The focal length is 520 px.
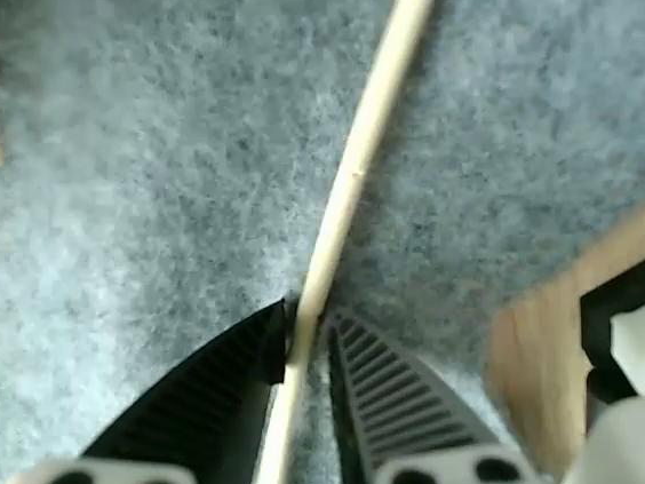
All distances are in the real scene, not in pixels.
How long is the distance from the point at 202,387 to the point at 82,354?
0.069 m

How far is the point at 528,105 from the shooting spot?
10.9 cm

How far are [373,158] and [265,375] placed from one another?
0.054 meters

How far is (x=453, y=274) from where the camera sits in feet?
0.415

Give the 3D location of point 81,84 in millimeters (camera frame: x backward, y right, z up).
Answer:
(-117, -55, 36)

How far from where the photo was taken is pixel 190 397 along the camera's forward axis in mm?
95

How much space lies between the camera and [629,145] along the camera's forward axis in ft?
0.361

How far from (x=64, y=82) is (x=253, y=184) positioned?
0.049 meters

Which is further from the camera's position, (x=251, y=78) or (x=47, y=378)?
(x=47, y=378)

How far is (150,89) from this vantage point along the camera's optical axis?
115 mm

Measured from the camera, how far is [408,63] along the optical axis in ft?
0.352

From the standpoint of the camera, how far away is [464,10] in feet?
0.338

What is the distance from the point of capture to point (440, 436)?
8.5cm

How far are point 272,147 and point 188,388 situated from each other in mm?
55

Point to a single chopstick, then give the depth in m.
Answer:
(367,155), 0.115 m

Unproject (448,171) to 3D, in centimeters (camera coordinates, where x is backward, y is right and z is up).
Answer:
(-11.6, 2.8, 1.6)
